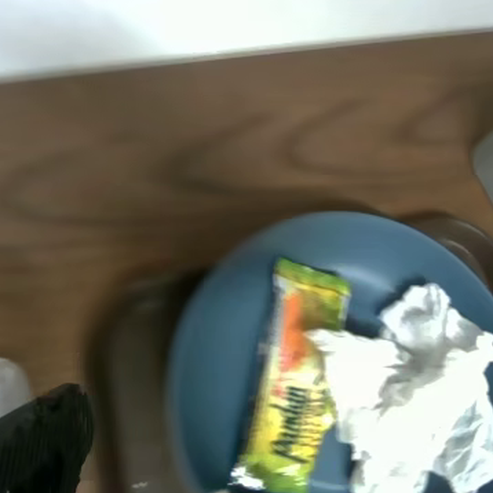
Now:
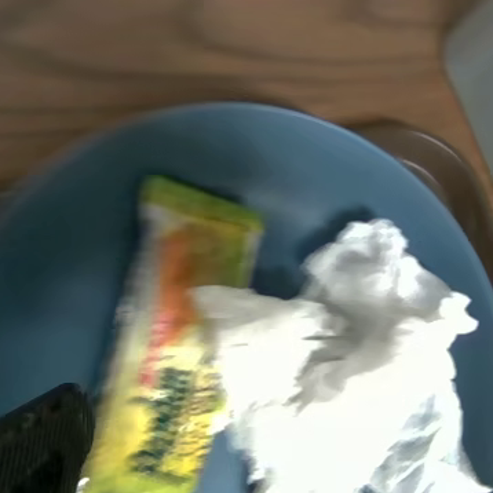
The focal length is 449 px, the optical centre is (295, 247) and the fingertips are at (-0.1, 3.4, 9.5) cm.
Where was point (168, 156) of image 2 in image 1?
[289, 247]
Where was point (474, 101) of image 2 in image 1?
out of view
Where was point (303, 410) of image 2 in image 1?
[385, 413]
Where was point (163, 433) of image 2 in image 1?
[288, 430]
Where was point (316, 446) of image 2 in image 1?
[394, 438]
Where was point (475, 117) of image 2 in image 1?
out of view
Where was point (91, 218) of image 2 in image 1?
[246, 286]
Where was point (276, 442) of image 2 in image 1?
[368, 434]
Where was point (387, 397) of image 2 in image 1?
[442, 403]
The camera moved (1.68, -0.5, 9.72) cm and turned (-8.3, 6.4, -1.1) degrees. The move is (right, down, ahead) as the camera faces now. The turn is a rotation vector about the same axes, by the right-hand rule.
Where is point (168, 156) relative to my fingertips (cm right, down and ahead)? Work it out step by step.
Same point in image 1: (289, 247)
Lens distortion: small
Corrected for the turn = (289, 247) rotated by (8.3, -6.4, 1.1) degrees = (239, 181)
Parallax in x = 239 − 168 = 71 px
Pixels from centre = 239 − 295 = -56 px
Depth = (focal length × move right − pixels from centre × move ahead) / parallax = (449 × 1.68 − (-56) × 9.72) / 71 = (754.32 − (-544.32)) / 71 = 1298.64 / 71 = 18.3 cm
Right of the camera = (x − centre x) × depth / focal length = (168 − 295) × 18.3 / 449 = -5.2 cm
Down from the camera = (y − centre y) × depth / focal length = (156 − 247) × 18.3 / 449 = -3.7 cm
From the fingertips = (right, down, depth) − fingertips = (-5.2, -3.7, 18.3) − (-0.1, 3.4, 9.5) = (-5.1, -7.1, 8.8) cm
Between the fingers? no
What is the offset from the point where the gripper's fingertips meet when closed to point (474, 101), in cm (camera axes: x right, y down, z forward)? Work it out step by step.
Same point in image 1: out of view, so can't triangulate
Depth by eye ≈ 26.5 cm
Right of the camera = (x − centre x) × depth / focal length = (474 − 295) × 26.5 / 449 = 10.6 cm
Down from the camera = (y − centre y) × depth / focal length = (101 − 247) × 26.5 / 449 = -8.6 cm
From the fingertips = (right, down, depth) − fingertips = (10.6, -8.6, 26.5) − (-0.1, 3.4, 9.5) = (10.7, -12.0, 17.0) cm
Between the fingers? no
